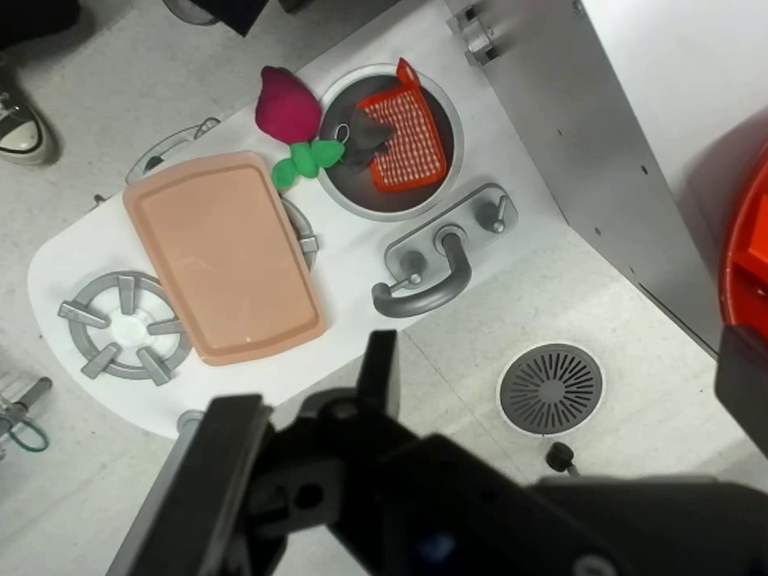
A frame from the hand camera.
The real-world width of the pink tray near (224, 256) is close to 0.149 metres.
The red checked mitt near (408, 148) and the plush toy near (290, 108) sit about 0.132 metres from each other.
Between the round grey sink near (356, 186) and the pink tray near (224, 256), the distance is 0.160 metres.
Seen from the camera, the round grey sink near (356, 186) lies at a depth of 0.653 metres.
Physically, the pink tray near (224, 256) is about 0.225 metres in length.
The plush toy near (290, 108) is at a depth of 0.574 metres.
